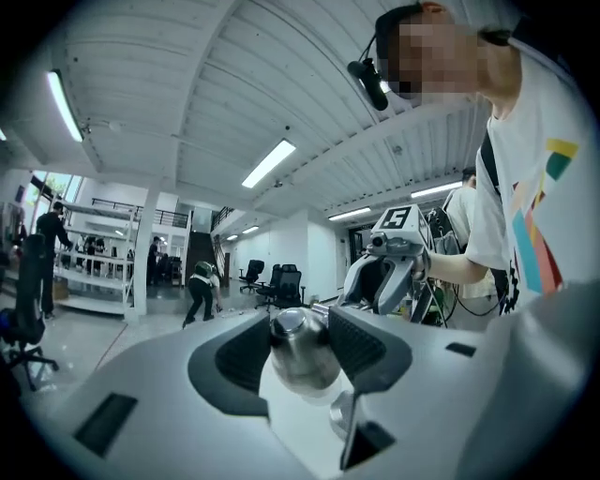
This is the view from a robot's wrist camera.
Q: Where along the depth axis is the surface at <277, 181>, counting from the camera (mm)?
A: In camera coordinates, the surface at <277, 181> has a depth of 2475 mm.
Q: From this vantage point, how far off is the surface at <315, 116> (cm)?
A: Measured from the camera, the surface at <315, 116> is 153.8 cm away.
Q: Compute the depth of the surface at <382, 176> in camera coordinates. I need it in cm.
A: The surface at <382, 176> sits 280.3 cm from the camera.
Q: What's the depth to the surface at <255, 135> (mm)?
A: From the viewpoint of this photo, the surface at <255, 135> is 1797 mm away.
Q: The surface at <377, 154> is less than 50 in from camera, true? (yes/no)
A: no
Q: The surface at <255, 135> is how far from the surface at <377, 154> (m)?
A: The straight-line distance between the surface at <377, 154> and the surface at <255, 135> is 2.112 m.
